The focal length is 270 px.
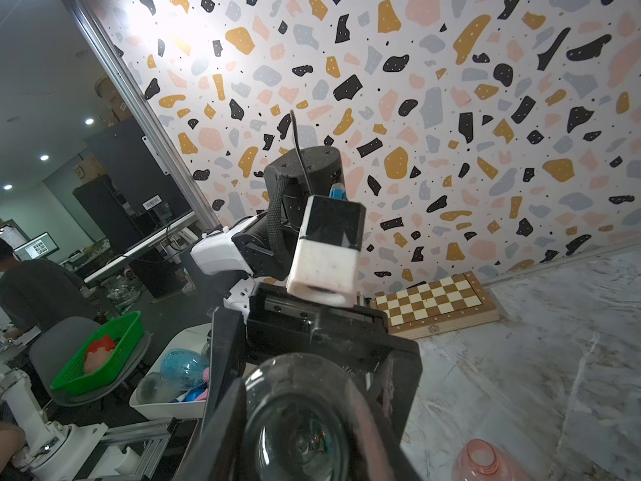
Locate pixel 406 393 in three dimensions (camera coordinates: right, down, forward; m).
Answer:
(0.046, 0.078, 0.153)

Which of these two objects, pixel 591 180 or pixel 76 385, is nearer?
pixel 591 180

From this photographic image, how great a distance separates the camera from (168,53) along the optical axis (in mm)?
553

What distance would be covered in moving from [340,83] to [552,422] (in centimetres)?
62.8

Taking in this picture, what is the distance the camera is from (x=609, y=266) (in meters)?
0.561

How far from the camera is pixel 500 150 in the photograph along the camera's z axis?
1.963 ft

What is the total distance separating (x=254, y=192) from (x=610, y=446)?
0.702 m

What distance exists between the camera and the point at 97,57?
1.757 feet

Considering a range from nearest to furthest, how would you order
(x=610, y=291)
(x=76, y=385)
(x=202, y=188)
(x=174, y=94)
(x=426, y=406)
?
(x=426, y=406), (x=610, y=291), (x=174, y=94), (x=202, y=188), (x=76, y=385)

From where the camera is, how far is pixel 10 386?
64.0 centimetres

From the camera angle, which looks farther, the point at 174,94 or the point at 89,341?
the point at 89,341

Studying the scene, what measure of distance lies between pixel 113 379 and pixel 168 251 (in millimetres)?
680

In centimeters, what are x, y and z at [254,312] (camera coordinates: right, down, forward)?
(-4.3, 4.3, 17.0)

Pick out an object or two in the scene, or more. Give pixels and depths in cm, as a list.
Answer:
- pink bottle [483, 461]: 29.1 cm

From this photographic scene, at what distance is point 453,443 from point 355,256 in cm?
43.1

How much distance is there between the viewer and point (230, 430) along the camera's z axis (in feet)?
0.219

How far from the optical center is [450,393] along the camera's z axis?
0.482 metres

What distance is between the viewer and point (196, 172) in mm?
661
